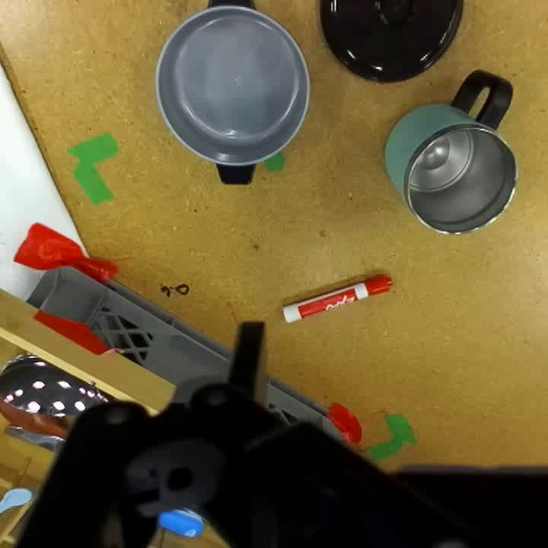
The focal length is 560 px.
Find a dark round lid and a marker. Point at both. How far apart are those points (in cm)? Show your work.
Dark round lid: at (389, 36), depth ≈ 47.8 cm
Marker: at (375, 286), depth ≈ 59.4 cm
Gap in the image plane ≈ 21.6 cm
Depth gap = 59.4 − 47.8 = 11.6 cm
Total distance = √(gap in the image plane² + depth gap²) = √(21.6² + 11.6²) = 24.5 cm
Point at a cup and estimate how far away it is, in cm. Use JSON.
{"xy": [450, 160], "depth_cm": 53.0}
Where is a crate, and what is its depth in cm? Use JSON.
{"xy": [155, 341], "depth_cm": 59.5}
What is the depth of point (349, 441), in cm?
69.8
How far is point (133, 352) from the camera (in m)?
0.570
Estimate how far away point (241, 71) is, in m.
0.503
